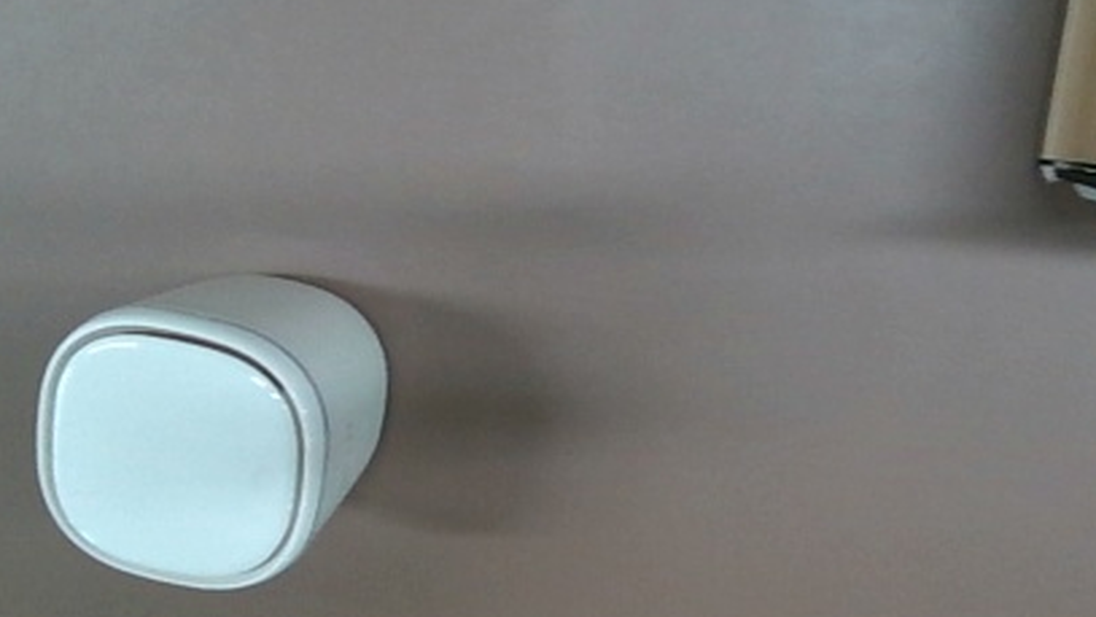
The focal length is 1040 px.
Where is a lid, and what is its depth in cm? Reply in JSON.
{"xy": [170, 451], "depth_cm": 46.8}
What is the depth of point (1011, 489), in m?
0.60
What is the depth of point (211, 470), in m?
0.47
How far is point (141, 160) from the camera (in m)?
0.57
